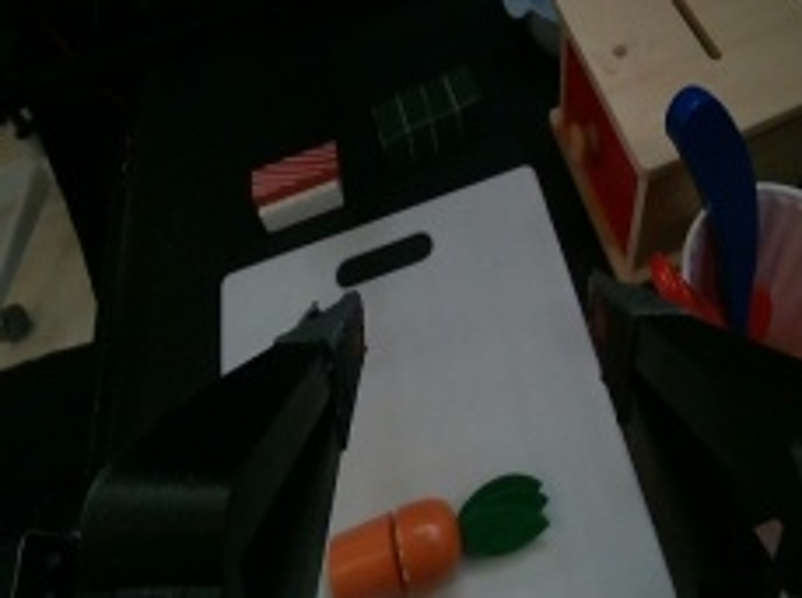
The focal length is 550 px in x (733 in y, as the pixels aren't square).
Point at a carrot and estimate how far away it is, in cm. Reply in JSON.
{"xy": [404, 550], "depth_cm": 31.8}
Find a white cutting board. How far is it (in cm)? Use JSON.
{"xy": [439, 358], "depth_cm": 41.2}
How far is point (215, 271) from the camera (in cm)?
48.0
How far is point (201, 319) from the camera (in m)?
0.46
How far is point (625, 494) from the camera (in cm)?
35.0
